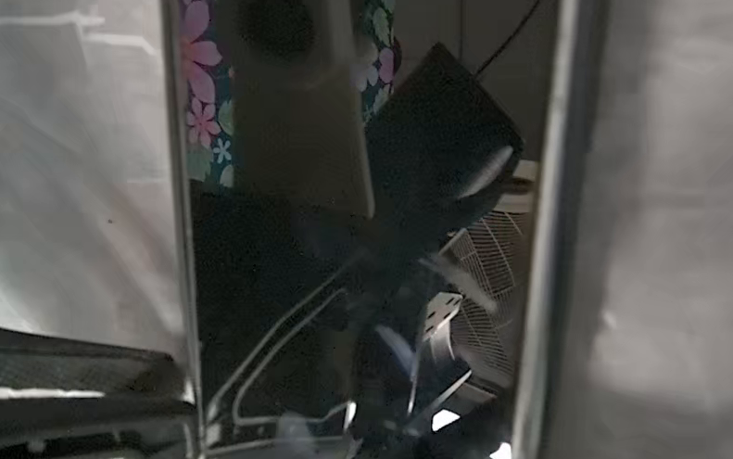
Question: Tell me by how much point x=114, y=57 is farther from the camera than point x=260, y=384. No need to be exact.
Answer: 0.02 m

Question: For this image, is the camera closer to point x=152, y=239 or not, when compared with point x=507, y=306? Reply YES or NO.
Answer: NO

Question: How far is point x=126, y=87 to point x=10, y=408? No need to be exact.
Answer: 0.07 m

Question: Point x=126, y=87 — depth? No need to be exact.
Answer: 0.14 m

